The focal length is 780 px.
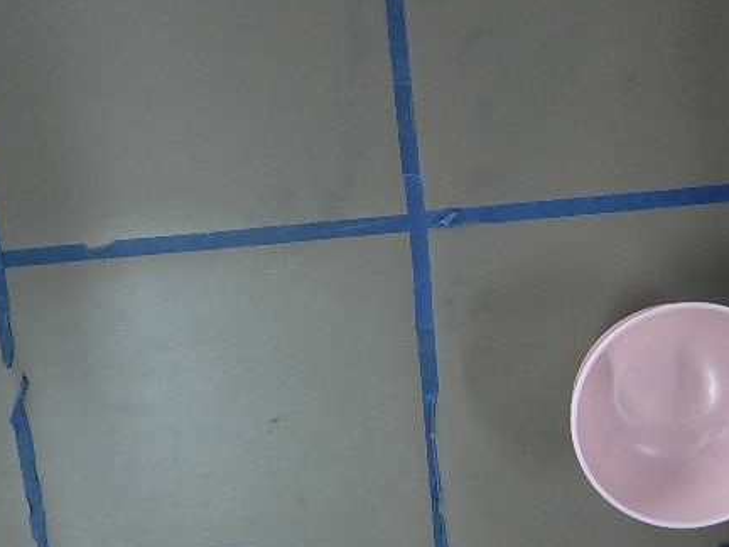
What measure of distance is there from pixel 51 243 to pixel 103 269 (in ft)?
0.106

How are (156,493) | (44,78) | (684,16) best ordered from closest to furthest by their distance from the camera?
(684,16) → (44,78) → (156,493)

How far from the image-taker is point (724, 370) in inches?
16.55

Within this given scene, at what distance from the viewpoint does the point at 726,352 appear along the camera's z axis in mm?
414

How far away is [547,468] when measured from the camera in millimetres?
451

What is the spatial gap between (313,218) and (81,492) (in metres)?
0.215

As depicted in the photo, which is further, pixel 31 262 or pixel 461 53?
pixel 31 262

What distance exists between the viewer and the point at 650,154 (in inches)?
16.54

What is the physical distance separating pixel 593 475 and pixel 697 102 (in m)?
0.207

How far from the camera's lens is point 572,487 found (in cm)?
45.1

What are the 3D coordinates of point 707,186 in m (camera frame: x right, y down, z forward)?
(0.188, -0.048, 0.420)

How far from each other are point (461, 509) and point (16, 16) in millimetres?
372

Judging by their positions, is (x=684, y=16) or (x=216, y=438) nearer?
(x=684, y=16)

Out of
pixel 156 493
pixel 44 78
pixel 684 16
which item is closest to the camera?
pixel 684 16

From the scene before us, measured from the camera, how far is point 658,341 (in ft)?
1.413

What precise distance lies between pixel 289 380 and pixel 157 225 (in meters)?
0.115

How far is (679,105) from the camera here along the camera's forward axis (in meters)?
0.415

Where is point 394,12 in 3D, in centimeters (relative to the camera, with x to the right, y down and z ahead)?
(1.6, -13.9, 42.1)

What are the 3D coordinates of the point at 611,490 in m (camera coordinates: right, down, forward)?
(0.128, 0.113, 0.399)

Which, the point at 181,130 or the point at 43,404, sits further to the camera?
the point at 43,404

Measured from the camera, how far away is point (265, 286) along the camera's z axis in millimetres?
448

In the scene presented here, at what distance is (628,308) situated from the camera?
0.434 meters

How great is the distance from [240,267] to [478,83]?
0.167 m
